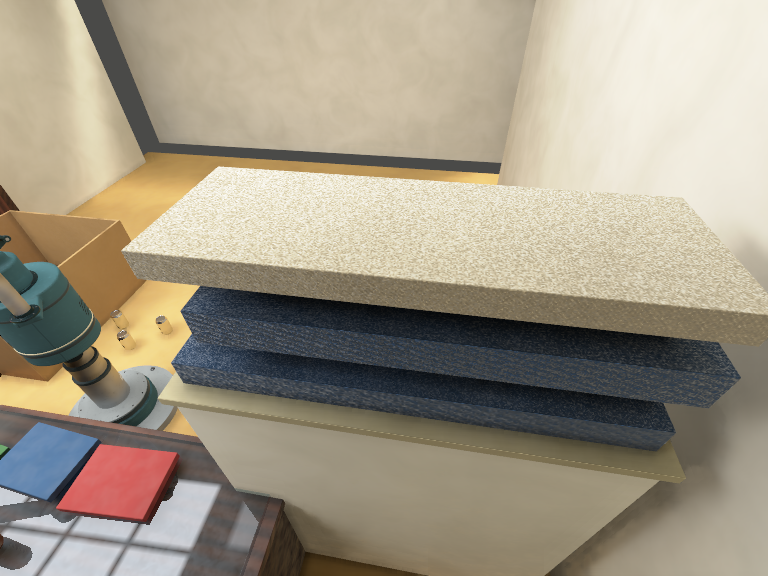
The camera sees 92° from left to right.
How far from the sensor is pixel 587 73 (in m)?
1.702

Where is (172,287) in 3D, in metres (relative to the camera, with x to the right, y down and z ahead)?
(-1.631, -0.004, 2.880)

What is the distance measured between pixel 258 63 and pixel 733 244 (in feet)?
15.661

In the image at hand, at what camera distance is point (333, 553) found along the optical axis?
154.5 centimetres

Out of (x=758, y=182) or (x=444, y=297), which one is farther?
(x=758, y=182)

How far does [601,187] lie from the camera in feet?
4.689

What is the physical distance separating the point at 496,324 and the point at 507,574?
3.958 ft

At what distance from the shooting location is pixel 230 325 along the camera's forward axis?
69.3cm

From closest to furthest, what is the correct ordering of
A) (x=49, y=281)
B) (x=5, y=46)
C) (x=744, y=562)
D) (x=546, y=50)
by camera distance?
(x=744, y=562) < (x=49, y=281) < (x=546, y=50) < (x=5, y=46)

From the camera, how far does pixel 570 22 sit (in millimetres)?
2038

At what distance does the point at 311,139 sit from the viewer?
4.738 m

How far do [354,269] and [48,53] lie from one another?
15.173 feet

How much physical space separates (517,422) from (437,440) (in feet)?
0.530

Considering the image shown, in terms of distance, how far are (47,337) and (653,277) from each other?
200.9cm

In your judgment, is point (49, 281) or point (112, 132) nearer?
point (49, 281)

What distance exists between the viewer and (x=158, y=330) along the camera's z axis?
8.369ft

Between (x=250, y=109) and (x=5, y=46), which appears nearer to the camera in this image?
(x=5, y=46)

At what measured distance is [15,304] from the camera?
1294 millimetres

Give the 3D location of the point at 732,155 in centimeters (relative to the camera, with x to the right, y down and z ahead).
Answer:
(74.3, -28.3, 79.7)

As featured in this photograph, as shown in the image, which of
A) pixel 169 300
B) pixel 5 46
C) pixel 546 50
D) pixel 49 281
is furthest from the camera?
pixel 5 46

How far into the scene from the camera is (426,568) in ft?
4.809

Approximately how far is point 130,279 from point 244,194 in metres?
2.617

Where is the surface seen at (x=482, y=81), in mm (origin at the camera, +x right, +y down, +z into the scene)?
(1058, -2218, 4011)
